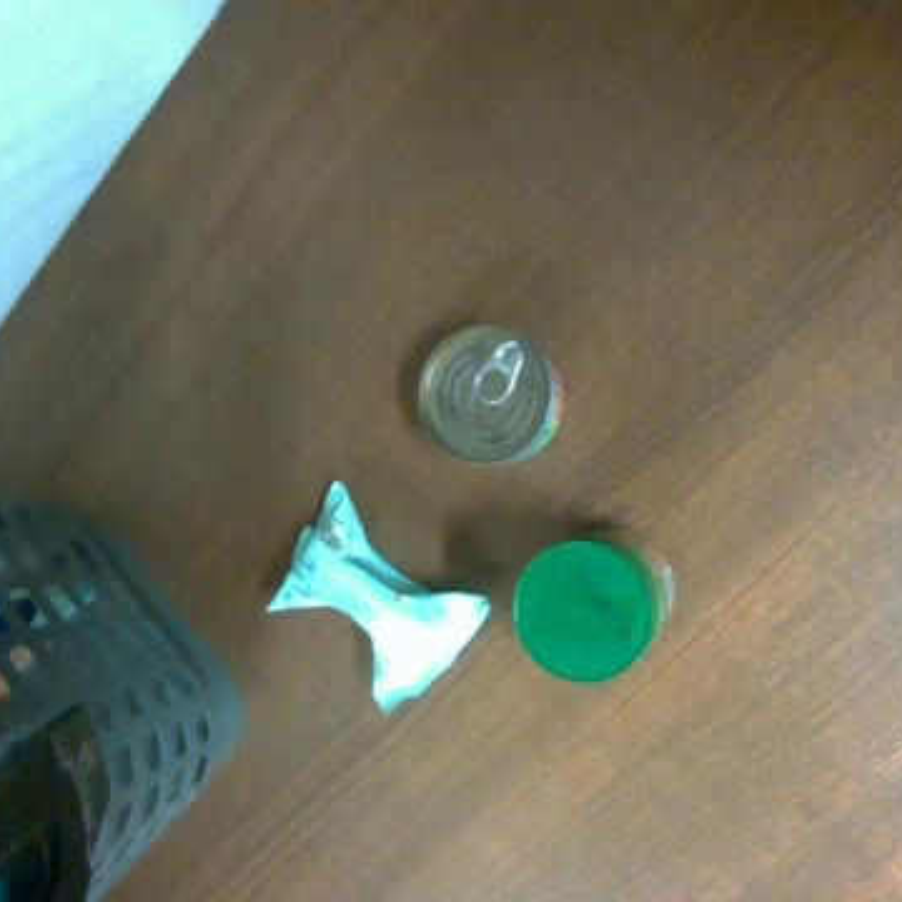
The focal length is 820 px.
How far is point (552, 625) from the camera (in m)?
0.377
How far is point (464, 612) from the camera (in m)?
0.456
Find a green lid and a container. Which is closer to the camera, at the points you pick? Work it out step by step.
Green lid: at (590, 612), depth ≈ 37.2 cm
Container: at (489, 379), depth ≈ 44.2 cm
Depths: 37.2 < 44.2
Answer: green lid
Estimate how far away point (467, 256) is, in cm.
48.2
